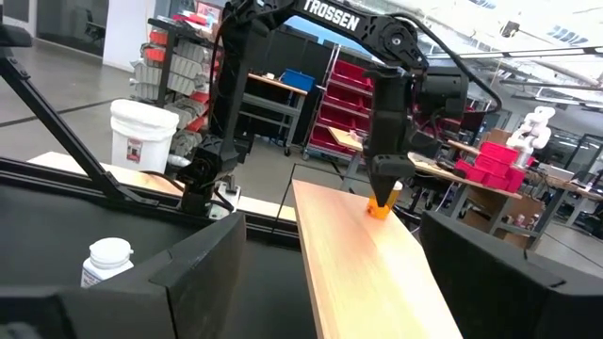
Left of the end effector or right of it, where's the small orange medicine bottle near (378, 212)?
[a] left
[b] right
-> [b] right
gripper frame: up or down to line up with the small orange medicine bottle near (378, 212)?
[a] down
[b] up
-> [a] down
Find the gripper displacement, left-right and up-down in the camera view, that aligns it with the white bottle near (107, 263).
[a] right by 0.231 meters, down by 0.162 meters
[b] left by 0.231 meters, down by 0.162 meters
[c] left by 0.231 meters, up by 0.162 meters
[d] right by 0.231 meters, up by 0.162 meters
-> [b] left by 0.231 meters, down by 0.162 meters
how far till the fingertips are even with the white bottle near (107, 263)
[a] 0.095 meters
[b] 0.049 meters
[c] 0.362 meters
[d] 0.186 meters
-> [d] 0.186 meters
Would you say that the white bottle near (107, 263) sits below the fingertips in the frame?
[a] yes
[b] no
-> [a] yes
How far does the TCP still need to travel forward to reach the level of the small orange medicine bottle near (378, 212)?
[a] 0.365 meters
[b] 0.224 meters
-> [a] 0.365 meters
